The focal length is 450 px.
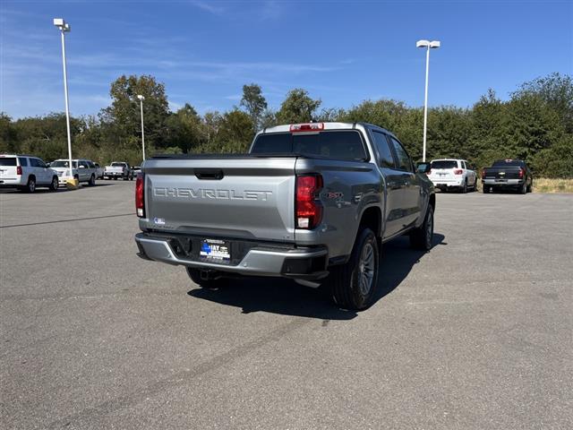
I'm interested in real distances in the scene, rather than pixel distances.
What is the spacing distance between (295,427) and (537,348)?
243 centimetres

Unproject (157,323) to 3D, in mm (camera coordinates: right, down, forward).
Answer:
(-1293, 1087, 4484)

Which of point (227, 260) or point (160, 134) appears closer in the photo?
point (227, 260)

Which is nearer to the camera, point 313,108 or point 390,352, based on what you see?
point 390,352

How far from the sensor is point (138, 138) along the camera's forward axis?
64562 mm

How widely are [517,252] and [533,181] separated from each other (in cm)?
2577

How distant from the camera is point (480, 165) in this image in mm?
37312

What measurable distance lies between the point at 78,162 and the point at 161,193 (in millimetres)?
28500

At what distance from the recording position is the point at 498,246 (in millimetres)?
8617

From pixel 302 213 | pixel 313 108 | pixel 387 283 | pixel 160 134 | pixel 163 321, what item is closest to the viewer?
pixel 302 213

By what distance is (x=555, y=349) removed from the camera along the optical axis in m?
3.88

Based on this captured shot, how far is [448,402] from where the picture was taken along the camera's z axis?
3021 millimetres

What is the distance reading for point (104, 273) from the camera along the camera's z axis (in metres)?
6.44

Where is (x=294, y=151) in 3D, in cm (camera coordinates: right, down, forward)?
(10, -86, 610)

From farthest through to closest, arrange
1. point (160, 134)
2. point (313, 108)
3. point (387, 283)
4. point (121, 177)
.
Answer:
point (160, 134)
point (313, 108)
point (121, 177)
point (387, 283)

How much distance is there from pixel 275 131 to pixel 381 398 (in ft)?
13.6

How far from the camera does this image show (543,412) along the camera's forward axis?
290cm

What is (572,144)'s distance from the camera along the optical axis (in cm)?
3422

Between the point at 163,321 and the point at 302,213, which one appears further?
the point at 163,321

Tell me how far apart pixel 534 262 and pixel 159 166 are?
6143 mm

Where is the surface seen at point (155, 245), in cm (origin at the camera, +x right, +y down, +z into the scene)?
(-132, 31, 451)

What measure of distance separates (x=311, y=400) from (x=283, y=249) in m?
1.29

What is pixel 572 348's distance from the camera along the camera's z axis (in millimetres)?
3930
